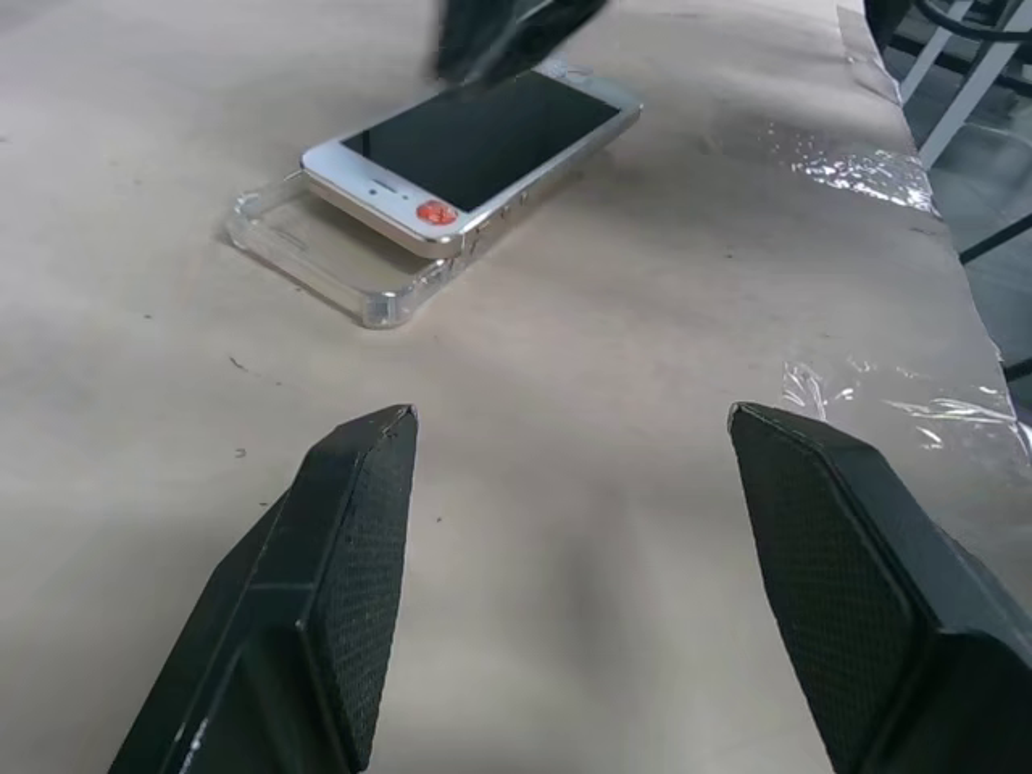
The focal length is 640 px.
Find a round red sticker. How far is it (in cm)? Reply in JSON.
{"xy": [436, 213], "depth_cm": 17.3}
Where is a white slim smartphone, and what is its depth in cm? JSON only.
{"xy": [449, 170], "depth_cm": 18.8}
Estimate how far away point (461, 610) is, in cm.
11.5
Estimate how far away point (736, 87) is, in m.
0.29
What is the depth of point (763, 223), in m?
0.22
